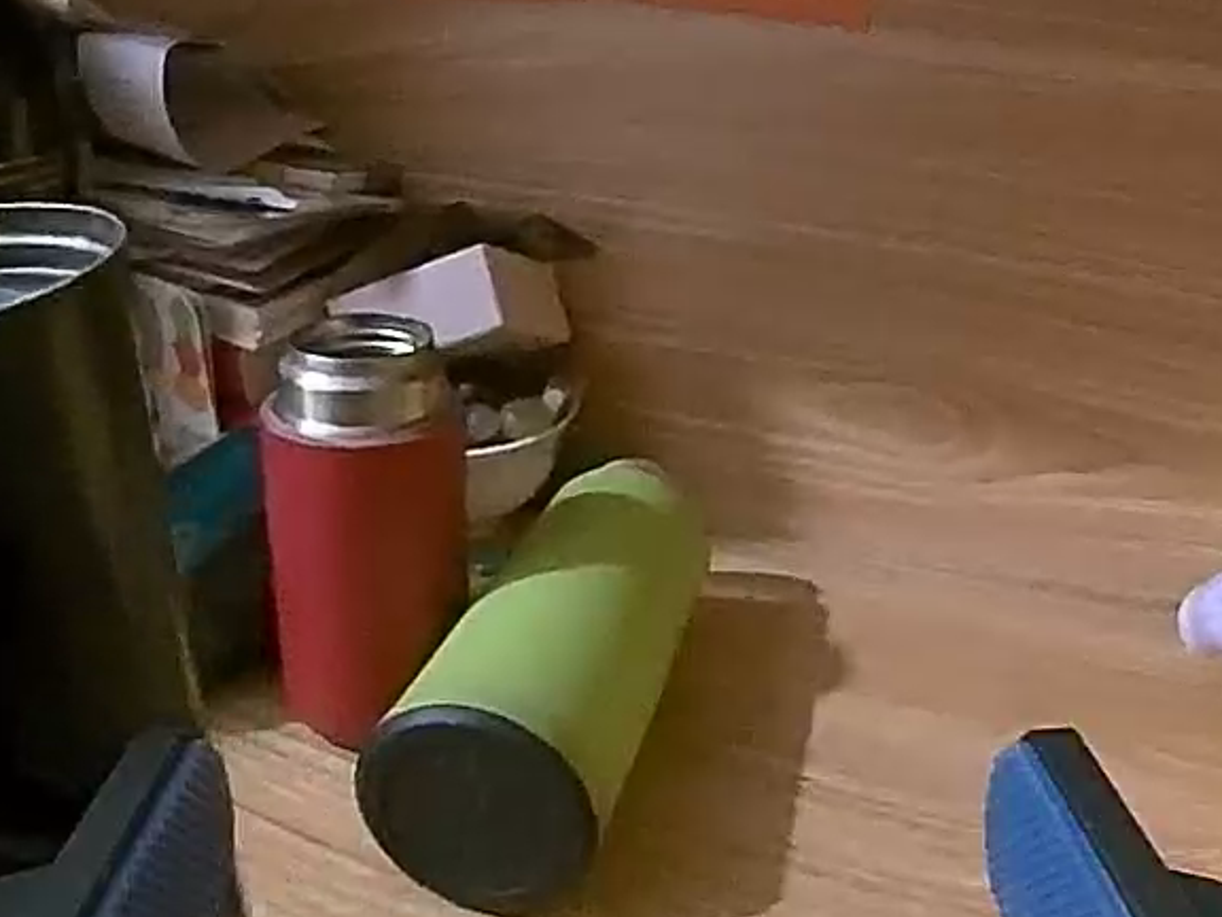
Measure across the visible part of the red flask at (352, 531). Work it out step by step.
True size ≈ 5.8 cm
Endpoints: (267, 534), (462, 529)
Size in the image = √((462 - 267)² + (534 - 529)²) = 195 px
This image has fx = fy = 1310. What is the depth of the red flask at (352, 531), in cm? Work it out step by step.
Depth = focal length · true size / size in the image = 1310 · 5.8 / 195 = 39.0 cm
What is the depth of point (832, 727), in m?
0.42
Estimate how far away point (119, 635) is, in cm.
14.4
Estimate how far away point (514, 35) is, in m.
0.53
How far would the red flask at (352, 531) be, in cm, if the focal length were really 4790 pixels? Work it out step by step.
Depth = focal length · true size / size in the image = 4790 · 5.8 / 195 = 142.5 cm
